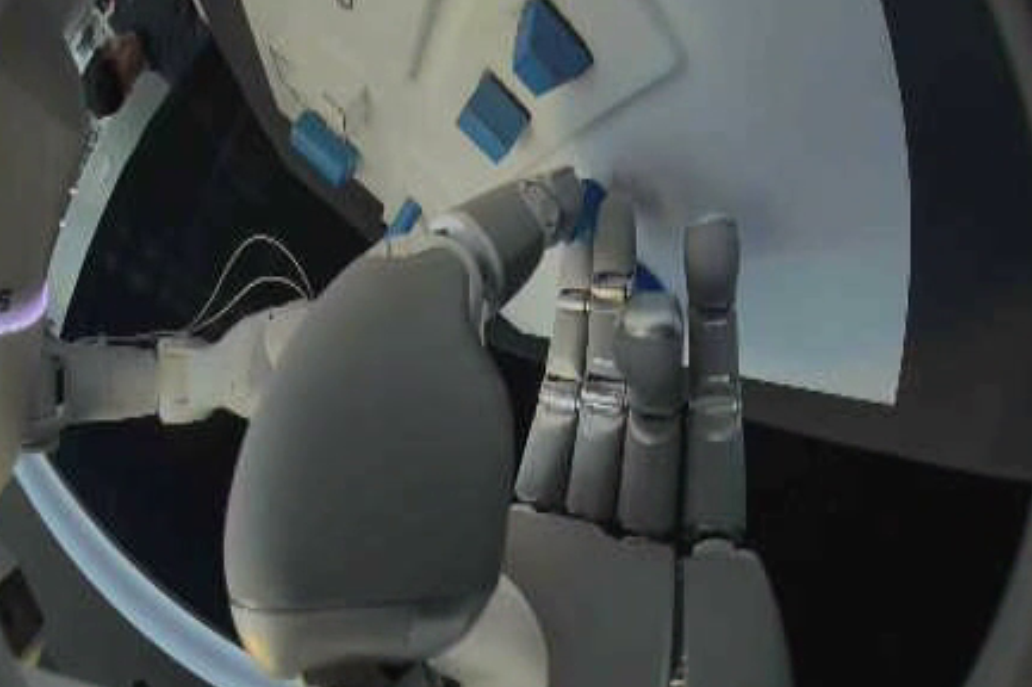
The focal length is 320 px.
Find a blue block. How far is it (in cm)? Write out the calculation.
Location: (546, 53)
Edges: (520, 22), (568, 80)
Span in the image = √((568 - 520)² + (80 - 22)²) = 75 px
Real span ≈ 1.8 cm
Distance = focal length · real span / span in the image = 320 · 1.8 / 75 = 7.7 cm
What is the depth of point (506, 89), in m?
0.10
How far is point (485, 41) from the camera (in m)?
0.10
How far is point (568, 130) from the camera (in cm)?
10.6
